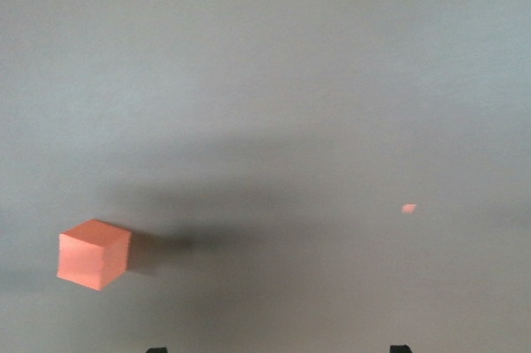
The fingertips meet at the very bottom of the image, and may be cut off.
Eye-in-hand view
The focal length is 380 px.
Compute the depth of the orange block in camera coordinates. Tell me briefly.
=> Somewhere near 443 millimeters.
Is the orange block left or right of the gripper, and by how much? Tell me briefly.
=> For the orange block: 237 millimeters to the left.
